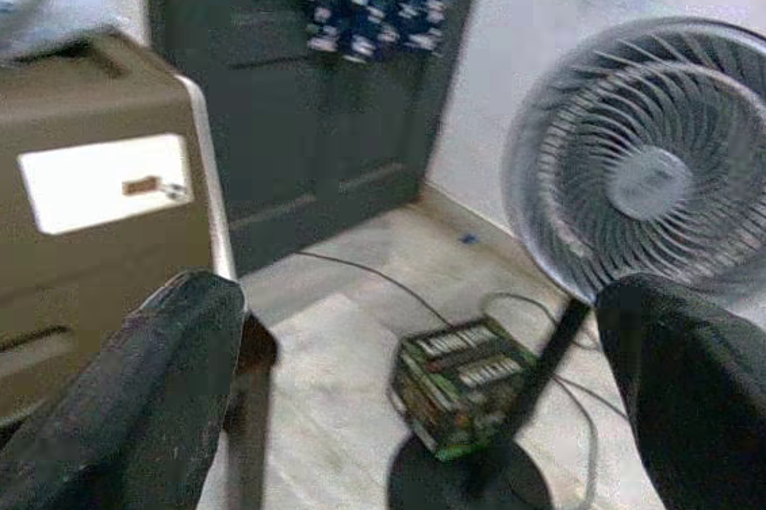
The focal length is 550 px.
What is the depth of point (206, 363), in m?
0.082
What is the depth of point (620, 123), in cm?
47.4
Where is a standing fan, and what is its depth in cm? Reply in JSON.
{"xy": [651, 183], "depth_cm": 46.0}
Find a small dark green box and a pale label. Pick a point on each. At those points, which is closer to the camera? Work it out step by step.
Small dark green box: pixel (462, 382), depth ≈ 93.6 cm
Pale label: pixel (104, 183), depth ≈ 35.9 cm
Depths: 35.9 < 93.6
Answer: pale label
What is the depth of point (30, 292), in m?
0.348
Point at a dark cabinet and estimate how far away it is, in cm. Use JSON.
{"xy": [326, 76], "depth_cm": 112.5}
